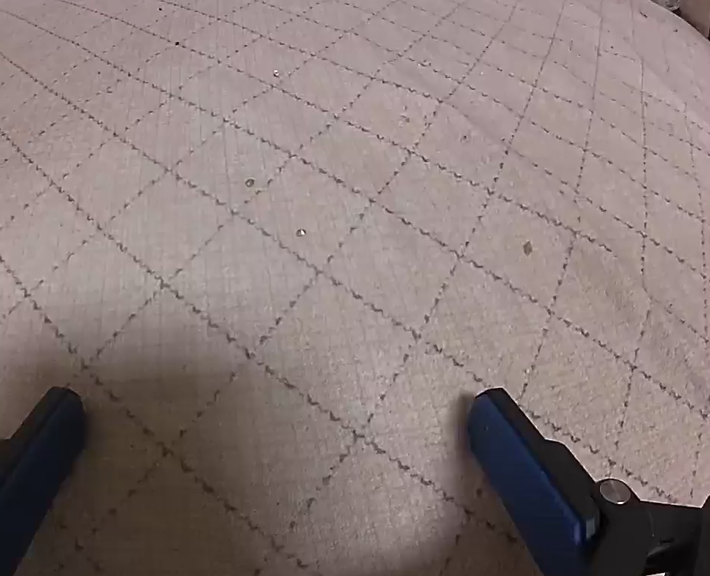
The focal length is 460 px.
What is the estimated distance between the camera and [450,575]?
0.085 meters

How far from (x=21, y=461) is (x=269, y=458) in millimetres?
53

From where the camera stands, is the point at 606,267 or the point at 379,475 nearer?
the point at 379,475

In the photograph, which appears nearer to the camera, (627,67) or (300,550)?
(300,550)

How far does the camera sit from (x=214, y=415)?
100mm

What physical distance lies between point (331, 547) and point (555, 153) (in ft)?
0.515

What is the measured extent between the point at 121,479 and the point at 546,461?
89mm

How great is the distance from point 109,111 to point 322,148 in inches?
3.58

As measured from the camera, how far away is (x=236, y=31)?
19.9cm

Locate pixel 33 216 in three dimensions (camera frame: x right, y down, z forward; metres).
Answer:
(-0.107, -0.023, 0.126)

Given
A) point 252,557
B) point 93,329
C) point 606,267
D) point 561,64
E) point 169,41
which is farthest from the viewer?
point 561,64

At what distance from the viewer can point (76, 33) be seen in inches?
7.83

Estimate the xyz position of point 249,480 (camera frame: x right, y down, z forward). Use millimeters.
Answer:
(-22, 43, 93)

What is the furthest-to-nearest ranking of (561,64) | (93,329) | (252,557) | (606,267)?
1. (561,64)
2. (606,267)
3. (93,329)
4. (252,557)

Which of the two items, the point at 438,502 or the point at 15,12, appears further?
the point at 15,12

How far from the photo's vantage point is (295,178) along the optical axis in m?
0.143

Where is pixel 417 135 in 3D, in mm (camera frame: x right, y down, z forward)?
(24, -55, 161)

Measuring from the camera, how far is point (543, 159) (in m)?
0.162

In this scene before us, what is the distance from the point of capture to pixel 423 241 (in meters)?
0.134

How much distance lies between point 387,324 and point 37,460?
88mm

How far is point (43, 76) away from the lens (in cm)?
17.3

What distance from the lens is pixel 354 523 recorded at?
0.297 ft

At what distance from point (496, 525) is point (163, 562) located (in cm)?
7.3
